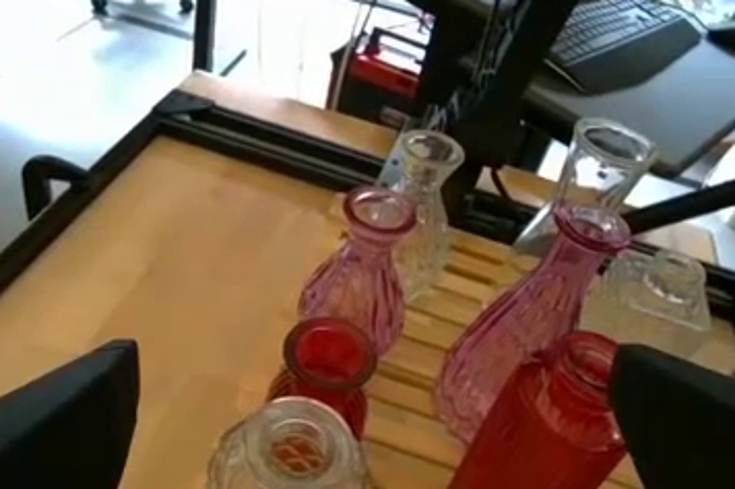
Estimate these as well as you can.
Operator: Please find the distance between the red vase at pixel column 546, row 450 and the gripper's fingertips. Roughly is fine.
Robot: 7 inches
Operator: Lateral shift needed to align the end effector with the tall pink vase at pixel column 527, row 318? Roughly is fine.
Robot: 4 inches to the right
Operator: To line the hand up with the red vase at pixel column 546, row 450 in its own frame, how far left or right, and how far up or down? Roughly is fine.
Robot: 3 inches to the right and 4 inches down
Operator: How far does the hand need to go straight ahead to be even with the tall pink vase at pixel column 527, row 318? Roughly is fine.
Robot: 8 inches
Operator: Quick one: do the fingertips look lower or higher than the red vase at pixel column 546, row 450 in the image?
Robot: higher
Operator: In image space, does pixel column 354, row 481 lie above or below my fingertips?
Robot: below
